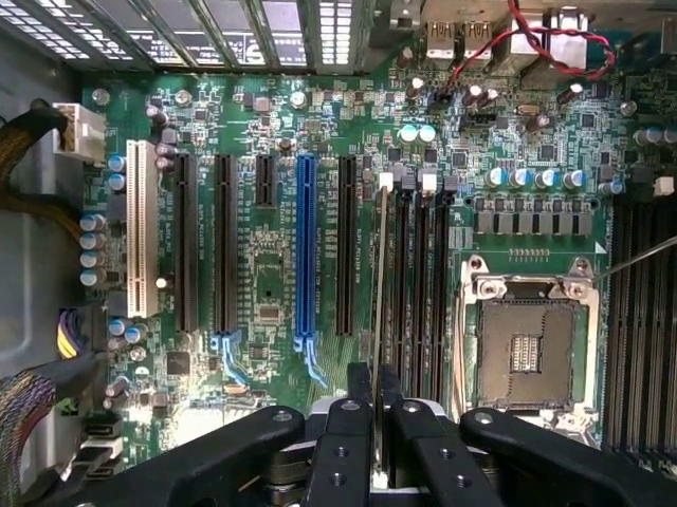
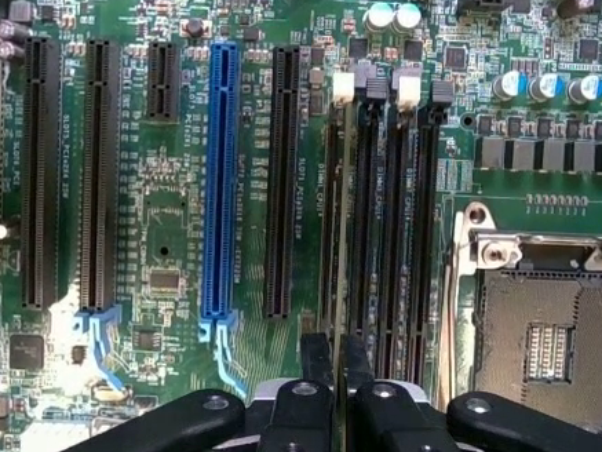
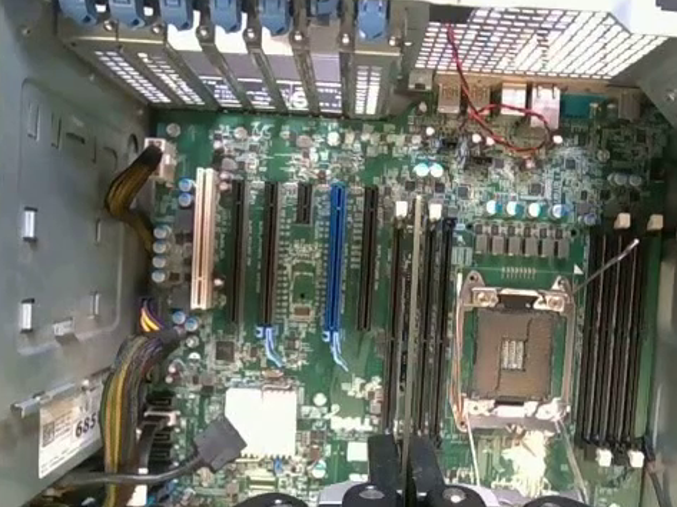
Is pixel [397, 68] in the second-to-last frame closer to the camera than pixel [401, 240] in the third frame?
Yes
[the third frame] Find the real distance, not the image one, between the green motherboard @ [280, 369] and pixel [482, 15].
22.7 centimetres
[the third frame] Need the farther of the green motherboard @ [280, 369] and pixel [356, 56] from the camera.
The green motherboard @ [280, 369]
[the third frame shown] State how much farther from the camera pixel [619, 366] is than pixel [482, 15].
10.2 centimetres
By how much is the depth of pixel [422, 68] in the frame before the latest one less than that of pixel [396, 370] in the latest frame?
16.8 centimetres
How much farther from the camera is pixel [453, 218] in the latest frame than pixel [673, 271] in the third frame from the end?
12.5 centimetres
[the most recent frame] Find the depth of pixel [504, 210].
35.2 centimetres
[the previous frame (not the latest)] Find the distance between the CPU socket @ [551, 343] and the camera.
19.3 centimetres
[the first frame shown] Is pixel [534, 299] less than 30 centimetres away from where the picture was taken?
Yes
